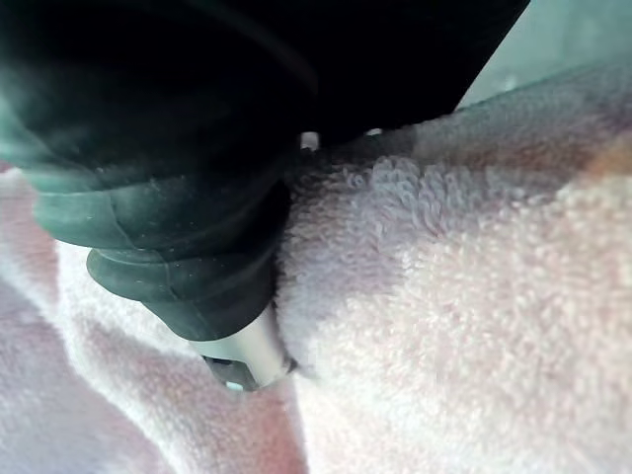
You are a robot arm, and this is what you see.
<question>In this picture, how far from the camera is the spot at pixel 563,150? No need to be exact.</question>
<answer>0.06m</answer>
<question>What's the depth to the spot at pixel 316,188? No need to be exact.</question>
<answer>0.07m</answer>
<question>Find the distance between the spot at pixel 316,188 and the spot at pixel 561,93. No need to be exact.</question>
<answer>0.06m</answer>
